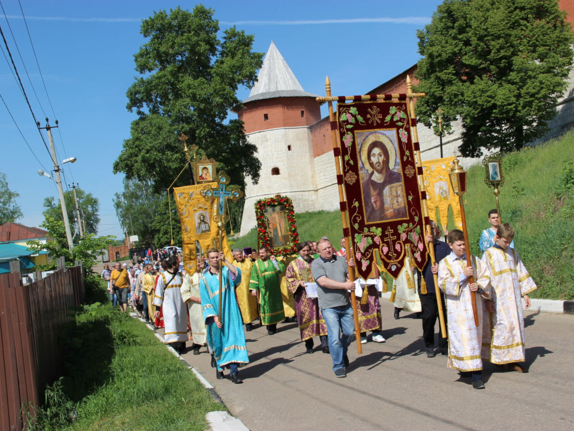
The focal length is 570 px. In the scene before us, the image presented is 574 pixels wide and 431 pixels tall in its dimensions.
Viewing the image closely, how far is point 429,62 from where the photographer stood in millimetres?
24177

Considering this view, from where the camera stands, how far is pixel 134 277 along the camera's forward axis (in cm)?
2226

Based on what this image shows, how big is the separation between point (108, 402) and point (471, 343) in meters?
4.19

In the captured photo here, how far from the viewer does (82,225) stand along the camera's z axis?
55326 millimetres

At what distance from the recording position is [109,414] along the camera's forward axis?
21.2 ft

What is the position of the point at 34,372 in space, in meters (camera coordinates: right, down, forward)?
(-2.72, 1.69, 6.23)

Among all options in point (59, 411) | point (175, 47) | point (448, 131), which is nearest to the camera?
point (59, 411)

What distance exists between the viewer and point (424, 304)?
7.71m

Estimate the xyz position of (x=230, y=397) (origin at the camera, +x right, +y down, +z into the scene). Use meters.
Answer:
(-0.67, 2.17, 6.86)

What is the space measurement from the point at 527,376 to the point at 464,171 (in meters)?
2.28

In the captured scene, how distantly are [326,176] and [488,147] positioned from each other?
1021 inches

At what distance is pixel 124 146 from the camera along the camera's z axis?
97.5 ft

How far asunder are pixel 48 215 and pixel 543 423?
17956 millimetres

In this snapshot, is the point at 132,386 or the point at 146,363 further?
the point at 146,363

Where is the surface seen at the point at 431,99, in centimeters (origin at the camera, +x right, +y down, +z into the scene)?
(616, -493, 2433)

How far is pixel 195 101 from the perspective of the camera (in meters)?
28.2

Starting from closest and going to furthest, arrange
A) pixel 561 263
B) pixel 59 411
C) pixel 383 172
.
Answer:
1. pixel 59 411
2. pixel 383 172
3. pixel 561 263

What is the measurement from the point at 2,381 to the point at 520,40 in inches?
846

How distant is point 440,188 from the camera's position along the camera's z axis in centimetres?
1271

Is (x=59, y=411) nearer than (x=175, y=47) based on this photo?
Yes

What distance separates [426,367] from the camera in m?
7.01

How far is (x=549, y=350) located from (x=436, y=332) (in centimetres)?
217

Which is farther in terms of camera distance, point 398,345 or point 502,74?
point 502,74
